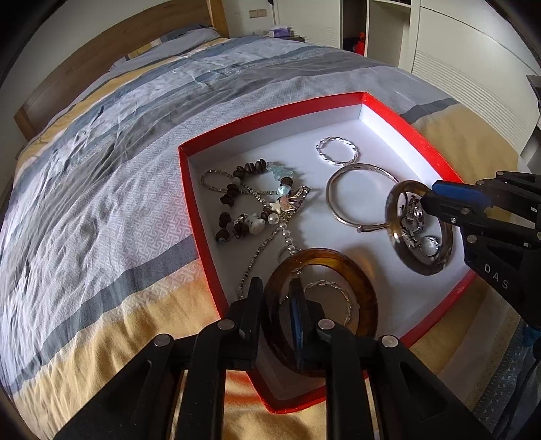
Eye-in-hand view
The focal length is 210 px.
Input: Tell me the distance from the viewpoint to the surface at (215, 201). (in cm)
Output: ~16.7 cm
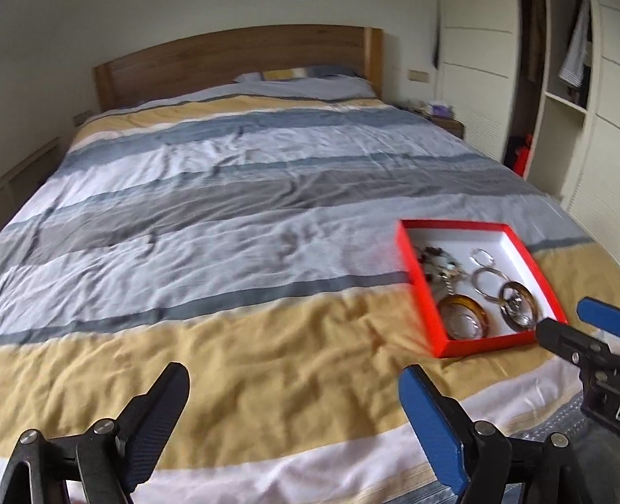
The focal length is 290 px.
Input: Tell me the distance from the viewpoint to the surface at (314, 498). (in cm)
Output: ~16.1 cm
